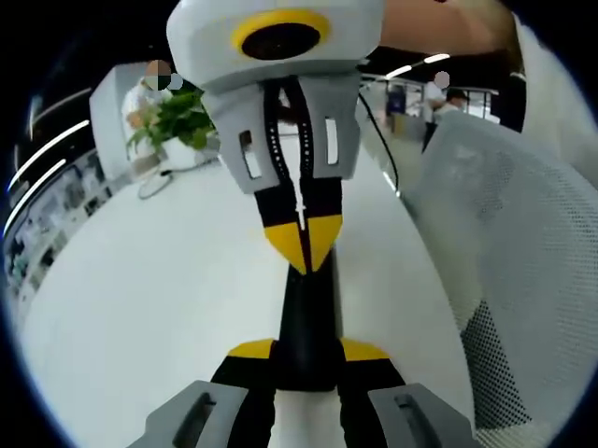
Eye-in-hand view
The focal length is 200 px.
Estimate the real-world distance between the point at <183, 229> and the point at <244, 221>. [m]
About 0.106m.
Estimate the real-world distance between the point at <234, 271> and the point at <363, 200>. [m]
About 0.198m.
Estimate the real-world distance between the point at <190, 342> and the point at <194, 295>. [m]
About 0.050m.
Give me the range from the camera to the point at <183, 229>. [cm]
About 25.9cm from the camera.
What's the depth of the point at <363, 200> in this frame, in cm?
27.4cm.
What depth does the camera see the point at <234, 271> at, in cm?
18.6cm.
